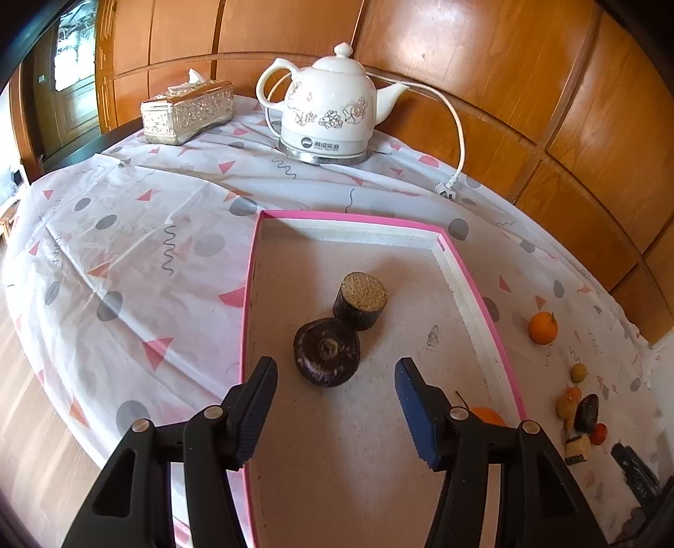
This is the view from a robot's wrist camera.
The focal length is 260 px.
Operator: 2.1 centimeters: is the dark round fruit at [326, 347] wider than that?
Robot: yep
Operator: Of the dark round fruit at [326, 347] and the silver tissue box, which sits deeper in the scene?
Robot: silver tissue box
Operator: distance camera the pink-rimmed tray
Answer in cm. Digits only.
Robot: 12.7
Operator: Is the orange fruit at [541, 324] nearer the camera than the white electric kettle, or is it the reverse?
Robot: orange fruit
